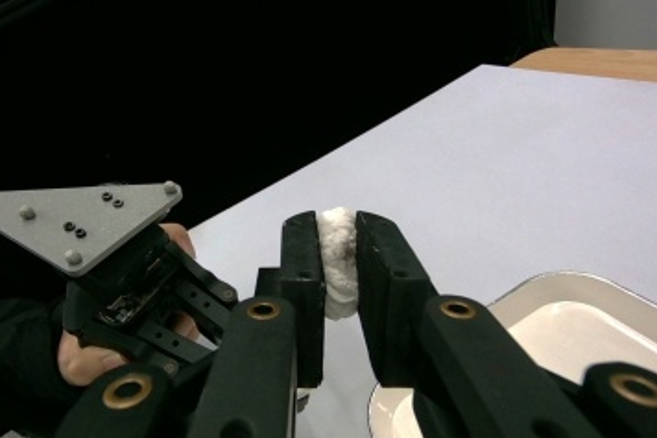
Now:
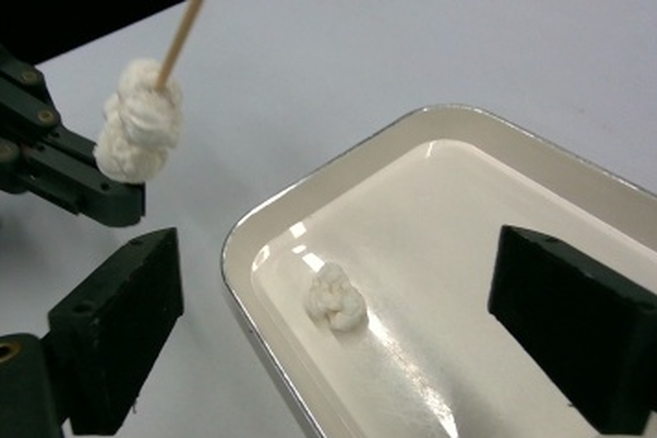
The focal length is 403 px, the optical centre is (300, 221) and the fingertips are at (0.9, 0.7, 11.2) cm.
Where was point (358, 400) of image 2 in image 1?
out of view
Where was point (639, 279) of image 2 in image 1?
out of view
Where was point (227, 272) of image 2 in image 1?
[373, 427]
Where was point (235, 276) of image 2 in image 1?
[379, 429]
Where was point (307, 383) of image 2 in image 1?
out of view
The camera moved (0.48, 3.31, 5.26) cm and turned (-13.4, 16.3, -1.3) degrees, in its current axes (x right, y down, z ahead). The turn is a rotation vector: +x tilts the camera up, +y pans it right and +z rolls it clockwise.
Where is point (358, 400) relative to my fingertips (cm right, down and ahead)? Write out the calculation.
Same point in image 1: out of view, so can't triangulate
Depth ≈ 14.2 cm
Right of the camera = (x − centre x) × depth / focal length = (358 − 300) × 14.2 / 403 = 2.0 cm
Down from the camera = (y − centre y) × depth / focal length = (400 − 221) × 14.2 / 403 = 6.3 cm
Offset = (right, down, depth) − fingertips = (2.0, 6.3, 14.2) − (0.9, 0.7, 11.2) = (1.1, 5.6, 3.0) cm
Between the fingers? no
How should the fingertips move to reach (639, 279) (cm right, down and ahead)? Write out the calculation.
Same point in image 1: out of view, so can't triangulate
Depth ≈ 14.7 cm
Right of the camera ≈ 12.5 cm
Down from the camera ≈ 2.2 cm
Offset = (right, down, depth) − fingertips = (12.5, 2.2, 14.7) − (0.9, 0.7, 11.2) = (11.6, 1.5, 3.5) cm
Between the fingers? no
